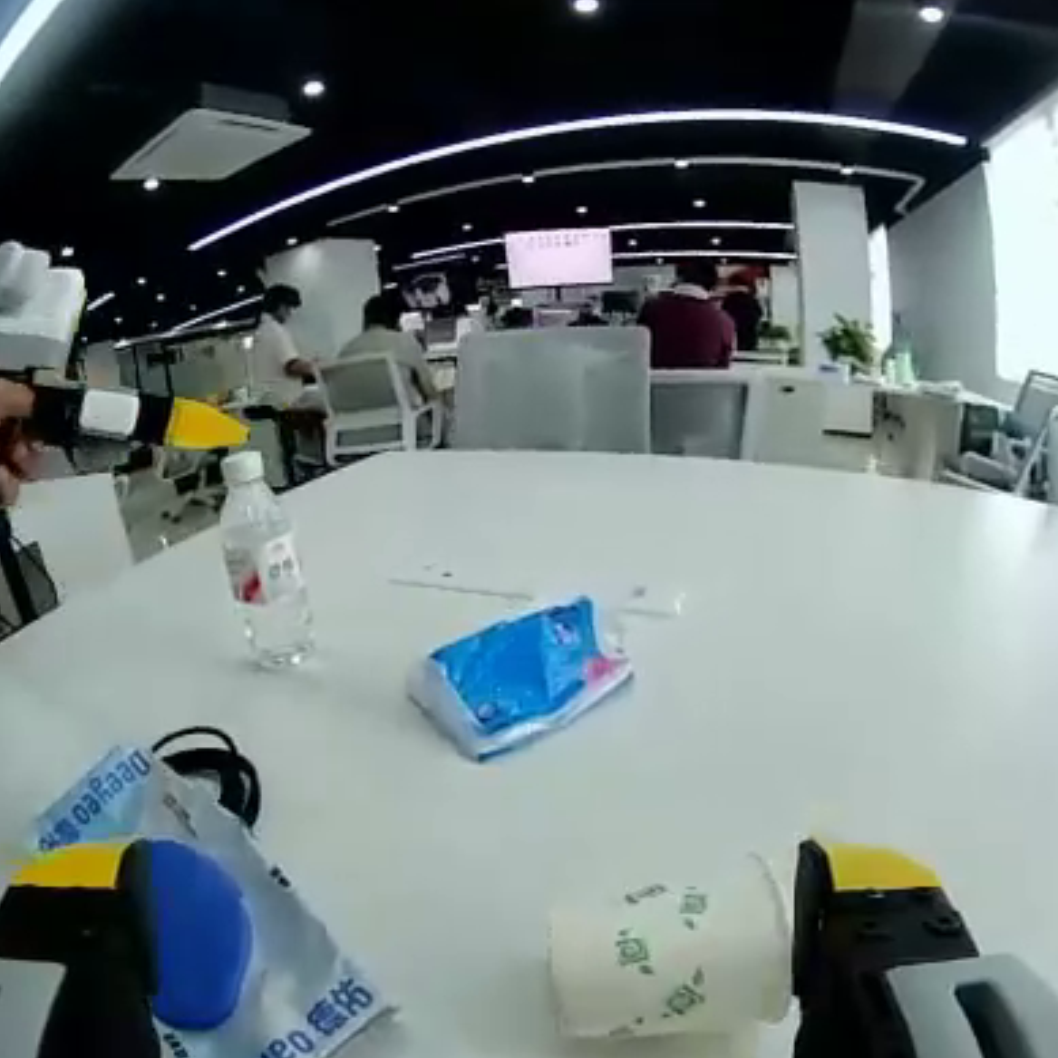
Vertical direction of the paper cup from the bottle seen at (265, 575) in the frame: down
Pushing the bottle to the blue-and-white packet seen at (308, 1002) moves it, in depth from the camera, closer
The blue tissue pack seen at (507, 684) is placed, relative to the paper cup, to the left in this shot.
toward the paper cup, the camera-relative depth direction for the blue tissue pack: closer
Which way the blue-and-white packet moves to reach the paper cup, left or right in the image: right.
